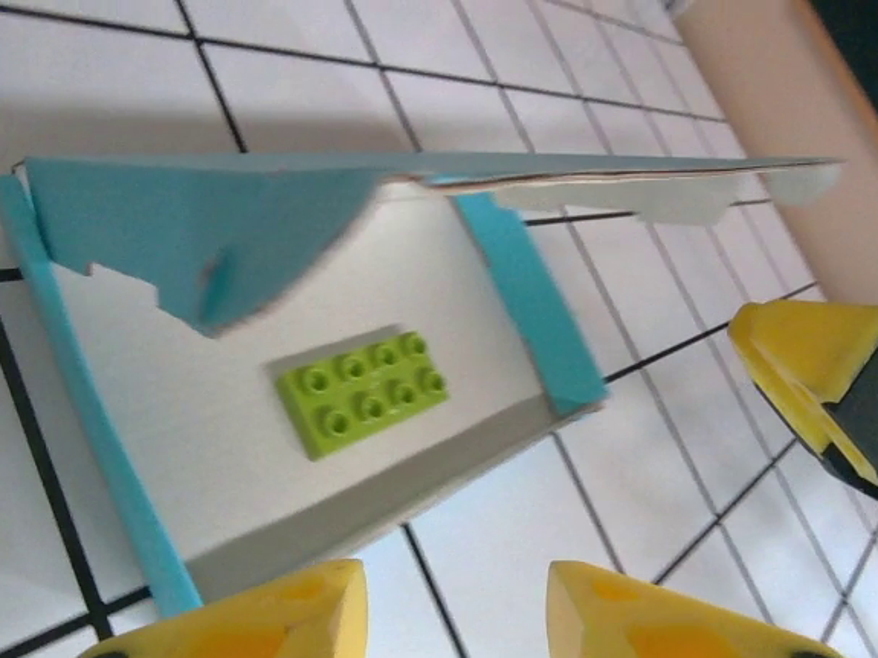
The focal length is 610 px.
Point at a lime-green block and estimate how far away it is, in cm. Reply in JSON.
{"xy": [367, 390], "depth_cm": 22.7}
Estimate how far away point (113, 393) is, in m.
0.18
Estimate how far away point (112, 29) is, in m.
0.23
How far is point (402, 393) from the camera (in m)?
0.23
